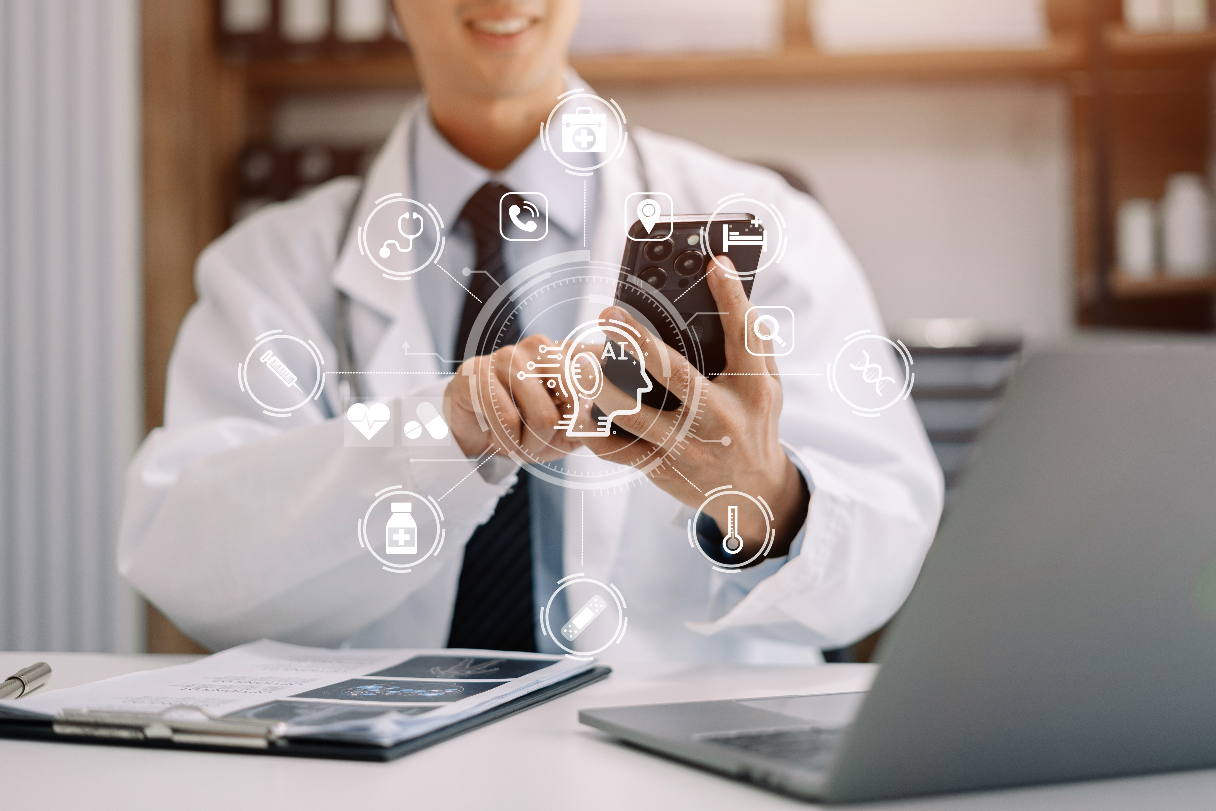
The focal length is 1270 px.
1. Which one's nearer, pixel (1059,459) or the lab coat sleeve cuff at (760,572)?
pixel (1059,459)
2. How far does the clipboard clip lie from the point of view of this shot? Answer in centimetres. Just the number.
67.4
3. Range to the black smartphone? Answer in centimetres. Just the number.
81.9
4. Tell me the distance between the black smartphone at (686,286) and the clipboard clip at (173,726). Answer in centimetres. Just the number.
40.1
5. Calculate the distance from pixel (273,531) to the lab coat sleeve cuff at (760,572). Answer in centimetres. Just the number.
37.5
